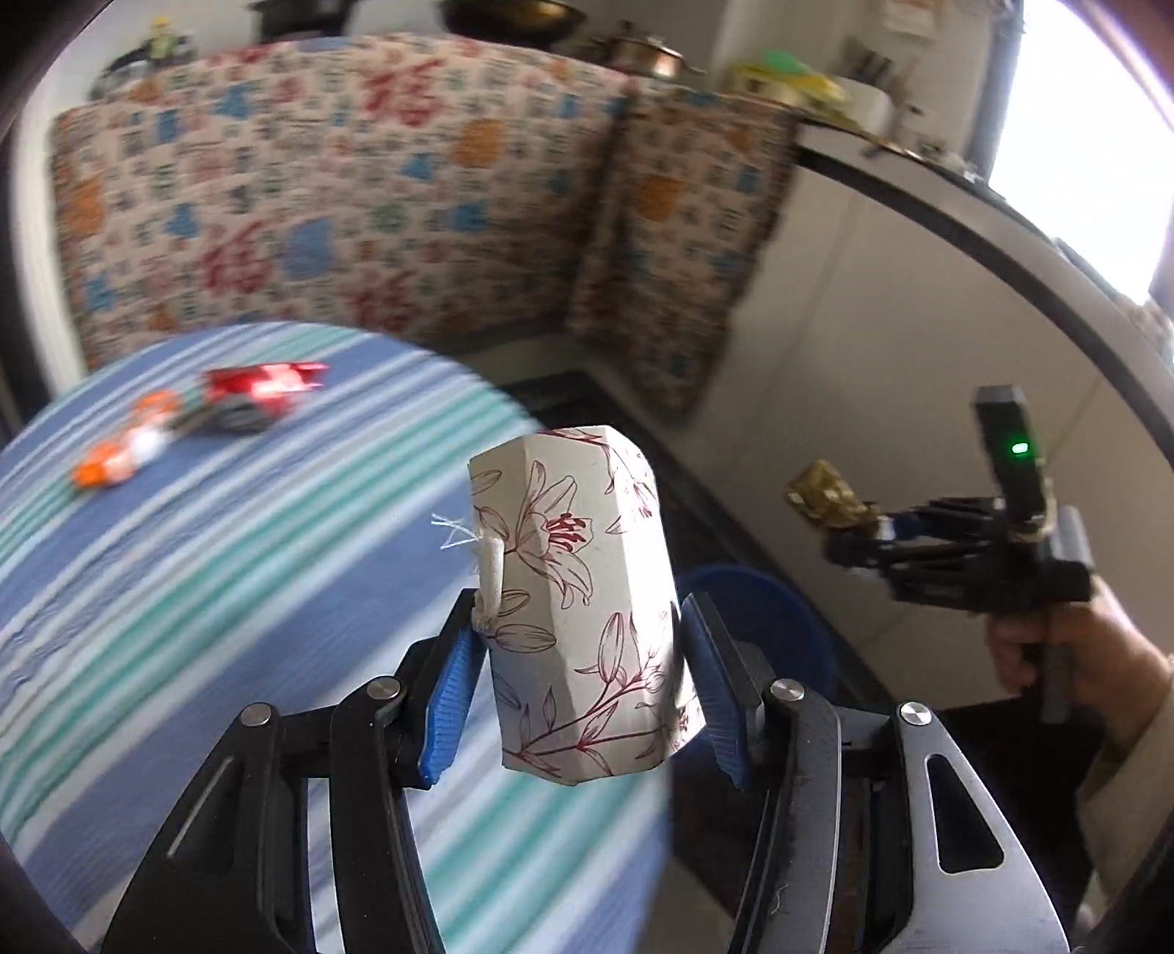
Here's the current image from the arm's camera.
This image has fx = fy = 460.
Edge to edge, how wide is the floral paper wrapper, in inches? Approximately 1.7 inches.
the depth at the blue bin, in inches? Approximately 23.5 inches.
